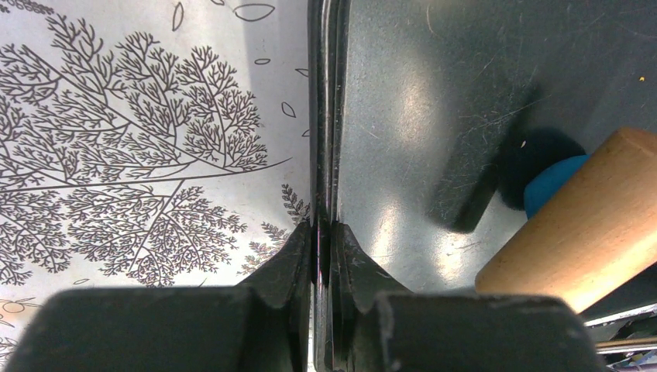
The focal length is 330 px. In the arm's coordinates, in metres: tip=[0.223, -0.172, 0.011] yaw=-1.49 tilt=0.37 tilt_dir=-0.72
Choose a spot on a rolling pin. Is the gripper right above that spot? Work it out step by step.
Rolling pin: at (583, 247)
Where the gripper would land: (323, 226)
Offset right in the picture ≈ 0.096 m
Offset up in the picture ≈ 0.005 m, after correcting for the viewing angle (in raw pixels, the point is below the landing spot)
Picture right, in the arm's axes = (cos(yaw), sin(yaw)) = (cos(-1.49), sin(-1.49)) = (0.081, -0.997)
Picture up, in the arm's axes = (-sin(yaw), cos(yaw)) = (0.997, 0.081)
Move = offset right × picture right + offset up × picture up = 0.096 × (0.081, -0.997) + 0.005 × (0.997, 0.081) = (0.013, -0.095) m
Goal = tip + move = (0.223, -0.172) + (0.013, -0.095) = (0.236, -0.267) m
Distance to move = √(0.013² + (-0.095)²) = 0.096 m
Lined up (within 0.02 m)? 0.096 ≥ 0.02, so no
